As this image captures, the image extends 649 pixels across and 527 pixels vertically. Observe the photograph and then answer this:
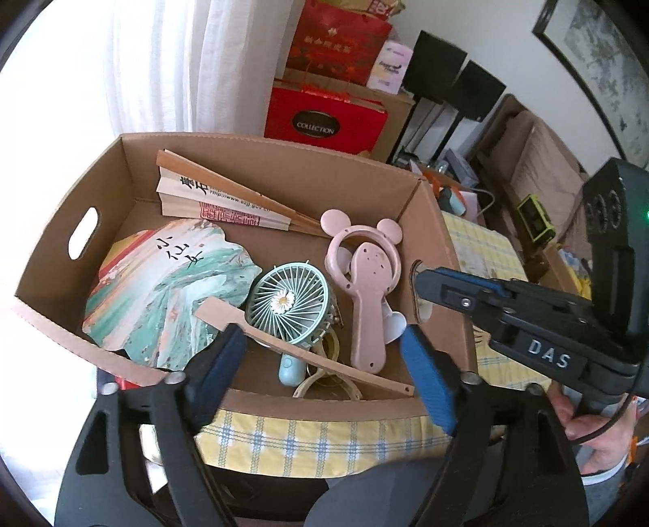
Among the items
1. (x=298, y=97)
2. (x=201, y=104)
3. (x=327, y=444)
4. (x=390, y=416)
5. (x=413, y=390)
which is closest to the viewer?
(x=390, y=416)

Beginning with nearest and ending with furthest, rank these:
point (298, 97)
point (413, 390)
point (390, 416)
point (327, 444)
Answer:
point (390, 416) < point (413, 390) < point (327, 444) < point (298, 97)

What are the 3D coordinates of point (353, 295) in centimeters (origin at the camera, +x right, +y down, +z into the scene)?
(3.3, 3.2, 24.7)

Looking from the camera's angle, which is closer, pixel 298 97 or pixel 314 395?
pixel 314 395

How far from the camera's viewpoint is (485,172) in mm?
850

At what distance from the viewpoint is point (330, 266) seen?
0.820 ft

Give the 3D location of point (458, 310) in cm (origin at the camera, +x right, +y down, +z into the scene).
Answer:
(8.1, 2.7, 12.8)

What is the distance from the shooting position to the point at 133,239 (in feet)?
0.807

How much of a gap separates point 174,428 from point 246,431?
171mm

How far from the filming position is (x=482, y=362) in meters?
0.272

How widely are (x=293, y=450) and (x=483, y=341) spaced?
28.6 centimetres

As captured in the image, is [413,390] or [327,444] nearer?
[413,390]

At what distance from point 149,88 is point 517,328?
0.357 meters

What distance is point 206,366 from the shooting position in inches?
2.93

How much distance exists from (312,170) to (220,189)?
0.343 ft

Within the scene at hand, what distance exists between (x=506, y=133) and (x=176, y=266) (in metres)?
1.282

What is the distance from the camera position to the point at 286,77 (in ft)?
1.639

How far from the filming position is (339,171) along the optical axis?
0.256m

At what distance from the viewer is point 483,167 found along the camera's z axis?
0.867m

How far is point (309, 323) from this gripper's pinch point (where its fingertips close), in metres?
0.066

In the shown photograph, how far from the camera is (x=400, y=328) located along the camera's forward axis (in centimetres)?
24.8

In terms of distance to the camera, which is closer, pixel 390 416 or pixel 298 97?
pixel 390 416

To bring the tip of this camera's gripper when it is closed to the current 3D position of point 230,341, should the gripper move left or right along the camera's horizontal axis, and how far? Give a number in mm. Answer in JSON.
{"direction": "left", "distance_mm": 35}

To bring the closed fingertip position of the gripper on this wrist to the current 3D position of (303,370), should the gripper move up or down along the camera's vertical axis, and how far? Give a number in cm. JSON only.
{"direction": "down", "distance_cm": 5.8}

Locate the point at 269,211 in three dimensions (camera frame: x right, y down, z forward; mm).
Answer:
(-57, -60, 276)

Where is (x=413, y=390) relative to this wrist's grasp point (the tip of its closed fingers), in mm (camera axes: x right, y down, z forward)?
(67, 56, 23)

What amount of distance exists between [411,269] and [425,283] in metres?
0.118
